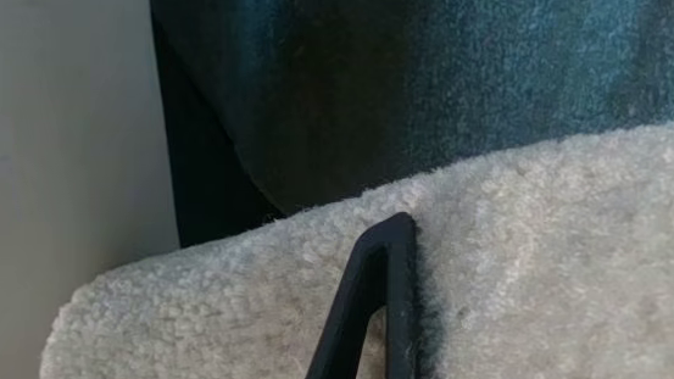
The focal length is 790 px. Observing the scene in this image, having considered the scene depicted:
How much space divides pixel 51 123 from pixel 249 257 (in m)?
0.052

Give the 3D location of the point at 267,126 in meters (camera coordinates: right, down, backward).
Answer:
(-0.040, -0.037, -0.485)

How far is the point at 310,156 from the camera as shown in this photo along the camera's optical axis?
0.446m

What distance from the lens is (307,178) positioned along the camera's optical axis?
1.509 feet

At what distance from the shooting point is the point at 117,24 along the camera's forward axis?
0.166 meters

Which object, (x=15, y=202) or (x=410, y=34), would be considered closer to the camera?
(x=15, y=202)

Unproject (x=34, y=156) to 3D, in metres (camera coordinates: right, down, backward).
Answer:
(-0.064, -0.006, -0.175)

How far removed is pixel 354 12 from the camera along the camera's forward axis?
1.171 feet

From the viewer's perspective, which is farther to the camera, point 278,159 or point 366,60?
point 278,159

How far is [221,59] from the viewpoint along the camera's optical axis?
0.529m

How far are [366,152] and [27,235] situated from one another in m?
0.224

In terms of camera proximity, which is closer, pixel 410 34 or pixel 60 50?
pixel 60 50

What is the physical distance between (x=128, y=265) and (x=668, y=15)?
0.511 feet

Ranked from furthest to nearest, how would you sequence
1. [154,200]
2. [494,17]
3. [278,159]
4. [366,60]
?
[278,159], [366,60], [494,17], [154,200]

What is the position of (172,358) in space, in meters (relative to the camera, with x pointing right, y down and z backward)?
(-0.032, 0.034, -0.157)

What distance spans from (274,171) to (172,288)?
0.338 m

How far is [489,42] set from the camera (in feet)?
0.917

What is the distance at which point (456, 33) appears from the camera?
296 mm

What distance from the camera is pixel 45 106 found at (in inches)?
6.64

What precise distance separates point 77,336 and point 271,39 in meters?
0.286

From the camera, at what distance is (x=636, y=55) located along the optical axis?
0.223 m

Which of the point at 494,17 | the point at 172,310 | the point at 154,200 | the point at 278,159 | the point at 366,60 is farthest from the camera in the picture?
the point at 278,159

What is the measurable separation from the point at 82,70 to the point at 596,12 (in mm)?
146
